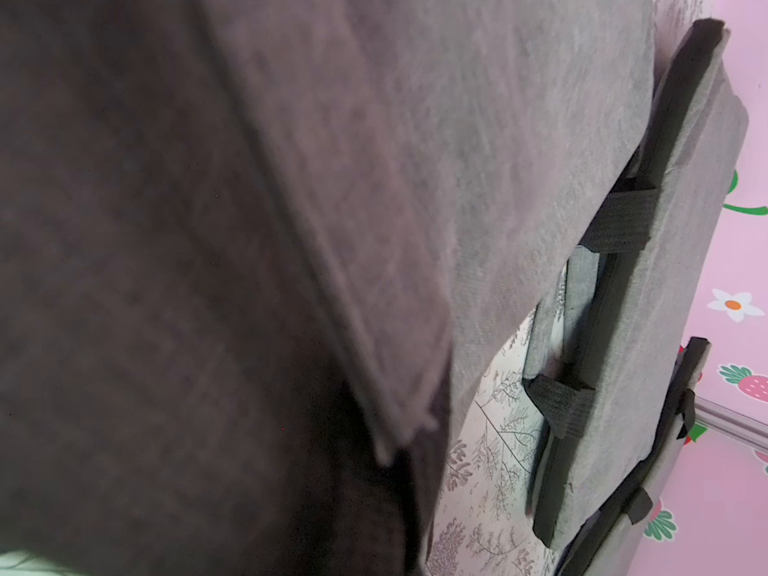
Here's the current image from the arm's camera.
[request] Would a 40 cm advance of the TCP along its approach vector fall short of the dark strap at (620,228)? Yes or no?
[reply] No.
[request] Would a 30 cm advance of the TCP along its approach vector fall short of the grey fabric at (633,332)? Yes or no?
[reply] No.
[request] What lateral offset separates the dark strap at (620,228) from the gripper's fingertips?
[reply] Right: 17.4 cm.
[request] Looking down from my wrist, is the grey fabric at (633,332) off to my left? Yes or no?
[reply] No.
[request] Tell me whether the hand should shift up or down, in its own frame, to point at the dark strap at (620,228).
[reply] Down.
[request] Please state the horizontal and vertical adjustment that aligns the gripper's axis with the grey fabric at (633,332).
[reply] Right: 20.5 cm and down: 11.5 cm.
